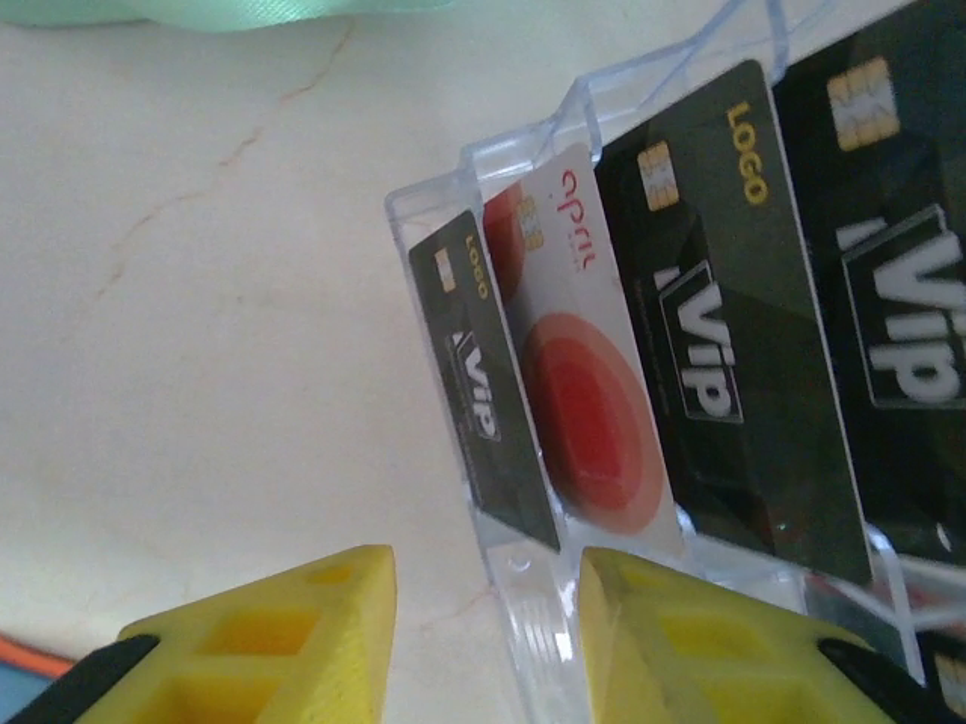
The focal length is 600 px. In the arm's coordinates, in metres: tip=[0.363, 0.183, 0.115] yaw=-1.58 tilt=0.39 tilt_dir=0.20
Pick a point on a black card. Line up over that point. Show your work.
Black card: pixel (699, 207)
Spot straight below the gripper: (507, 472)
Offset right in the picture ~ 0.034 m
Offset up in the picture ~ 0.059 m
Picture right, in the arm's axes = (cos(yaw), sin(yaw)) = (cos(-1.58), sin(-1.58)) = (-0.009, -1.000)
Picture up, in the arm's axes = (-sin(yaw), cos(yaw)) = (1.000, -0.009)
Move = offset right * picture right + offset up * picture up = 0.034 * (-0.009, -1.000) + 0.059 * (1.000, -0.009) = (0.059, -0.035) m
Target = tip + move = (0.363, 0.183) + (0.059, -0.035) = (0.422, 0.148) m
Distance to move = sqrt(0.059**2 + (-0.035)**2) = 0.069 m
Lined up to begin with (within 0.02 m)? 0.069 >= 0.02, so no
